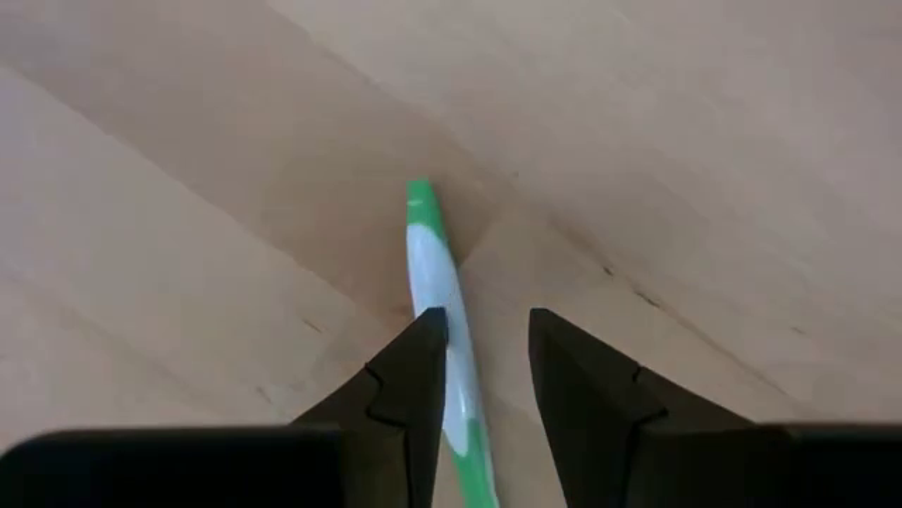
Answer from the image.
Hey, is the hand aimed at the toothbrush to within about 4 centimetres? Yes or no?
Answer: Yes.
